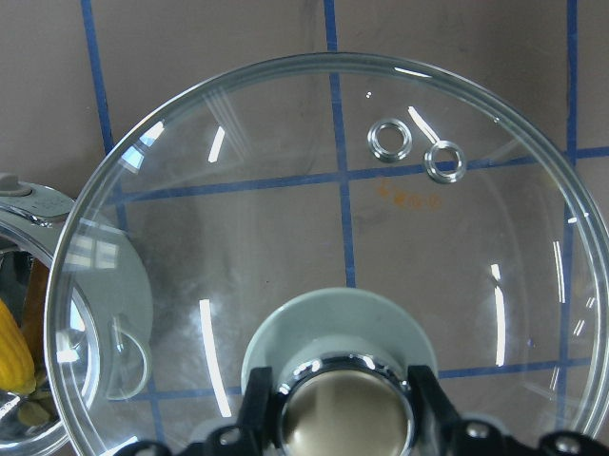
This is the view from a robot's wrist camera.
Question: camera to pixel 135,77 distance pls
Answer: about 45.0 cm

Question: distance from camera to pixel 353,256?
Answer: about 47.4 cm

Question: Find the depth of pixel 313,292.
Answer: about 15.7 cm

Question: Please compute the straight-line distance between pixel 541,344 and pixel 573,135.
Answer: about 21.6 cm

